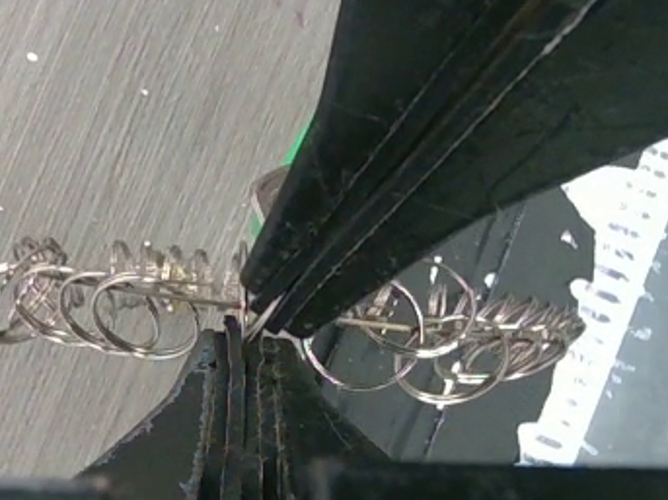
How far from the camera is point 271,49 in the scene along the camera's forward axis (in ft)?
1.27

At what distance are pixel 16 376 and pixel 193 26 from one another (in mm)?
198

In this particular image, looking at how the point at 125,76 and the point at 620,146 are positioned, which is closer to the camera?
the point at 620,146

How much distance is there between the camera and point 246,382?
0.364ft

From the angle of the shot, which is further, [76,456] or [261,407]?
[76,456]

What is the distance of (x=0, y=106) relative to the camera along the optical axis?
37.8 centimetres

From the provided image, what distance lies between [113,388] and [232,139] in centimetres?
13.7

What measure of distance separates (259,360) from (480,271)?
270 millimetres

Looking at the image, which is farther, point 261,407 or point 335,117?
point 261,407

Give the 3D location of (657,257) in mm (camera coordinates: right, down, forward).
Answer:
(156, 4, 386)

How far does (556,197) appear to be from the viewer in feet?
1.26

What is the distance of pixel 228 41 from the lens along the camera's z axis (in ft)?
1.27

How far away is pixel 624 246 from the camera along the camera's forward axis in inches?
15.19

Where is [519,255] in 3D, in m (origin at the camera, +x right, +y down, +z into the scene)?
(0.089, 0.003, 0.383)

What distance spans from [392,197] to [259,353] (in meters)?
0.05

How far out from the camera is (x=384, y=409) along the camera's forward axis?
373 millimetres

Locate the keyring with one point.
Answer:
(110, 308)

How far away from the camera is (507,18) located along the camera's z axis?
0.212 ft
